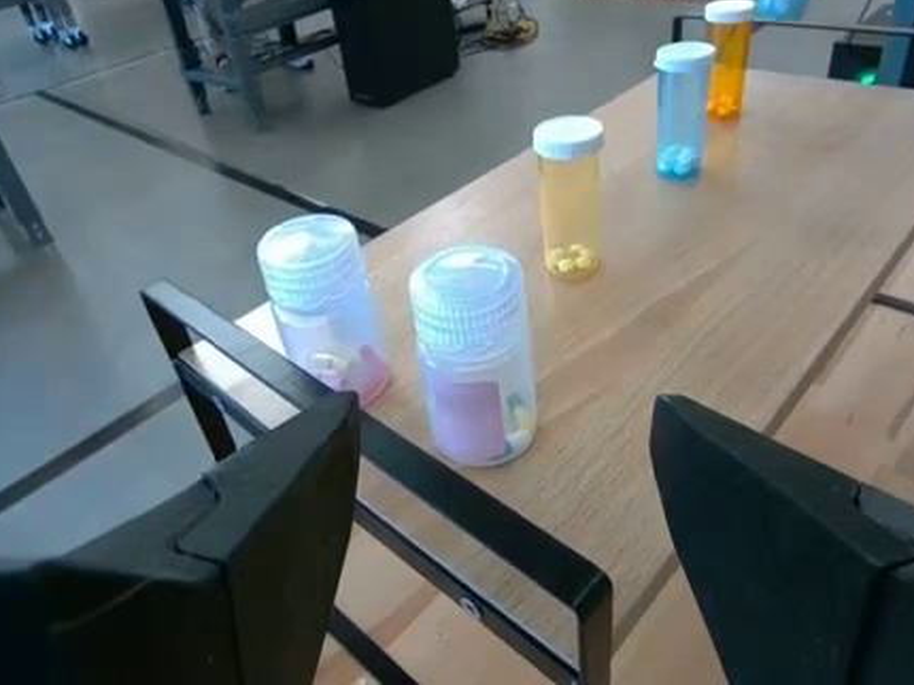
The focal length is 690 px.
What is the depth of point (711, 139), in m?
0.374
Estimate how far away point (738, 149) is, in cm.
35.9
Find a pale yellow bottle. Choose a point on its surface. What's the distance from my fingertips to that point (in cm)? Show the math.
Where the fingertips would meet: at (521, 428), depth ≈ 11.0 cm
Pale yellow bottle: at (568, 135), depth ≈ 26.1 cm
Forward = object depth - fingertip depth = 26.1 - 11.0 = 15.1 cm
Right of the fingertips ≈ 3.2 cm
Down from the fingertips ≈ -8.4 cm
Straight-line distance = √(forward² + right² + down²) = √(15.1² + 3.2² + (-8.4)²) = 17.6 cm
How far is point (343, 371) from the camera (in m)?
0.230
